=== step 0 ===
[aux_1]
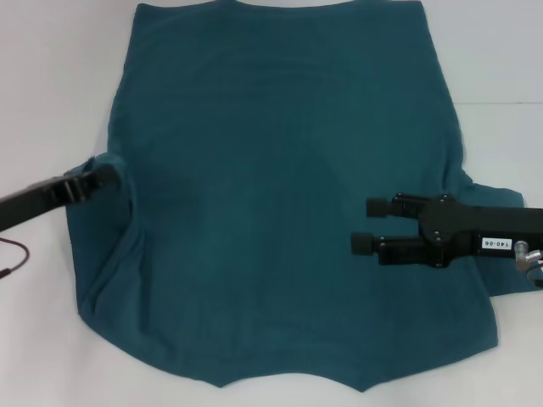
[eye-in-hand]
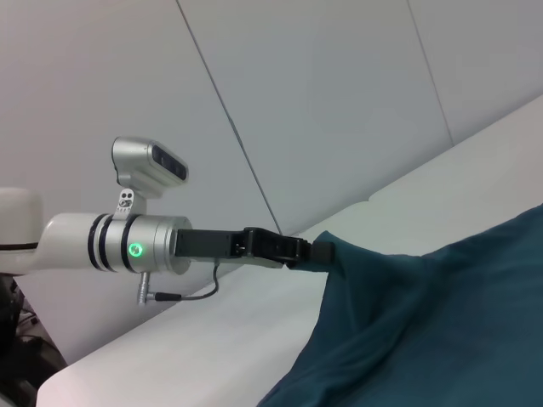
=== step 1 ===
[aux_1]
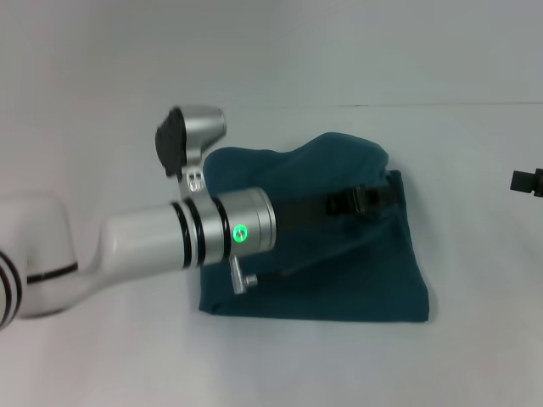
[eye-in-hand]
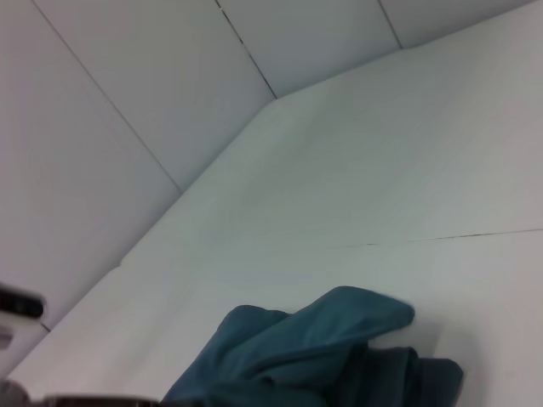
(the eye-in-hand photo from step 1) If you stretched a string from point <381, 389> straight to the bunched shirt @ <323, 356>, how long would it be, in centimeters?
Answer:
4.7 centimetres
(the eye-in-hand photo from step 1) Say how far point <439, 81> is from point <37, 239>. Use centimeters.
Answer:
73.6 centimetres
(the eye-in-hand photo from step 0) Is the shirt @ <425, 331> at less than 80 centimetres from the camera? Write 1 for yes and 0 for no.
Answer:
1
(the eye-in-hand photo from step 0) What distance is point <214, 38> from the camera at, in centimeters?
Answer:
81.8 centimetres
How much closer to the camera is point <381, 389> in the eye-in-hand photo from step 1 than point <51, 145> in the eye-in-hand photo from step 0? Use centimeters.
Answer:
38.6 centimetres
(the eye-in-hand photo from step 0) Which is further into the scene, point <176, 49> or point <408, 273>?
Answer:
point <176, 49>
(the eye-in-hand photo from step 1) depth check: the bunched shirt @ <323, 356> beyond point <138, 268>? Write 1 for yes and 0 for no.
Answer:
0
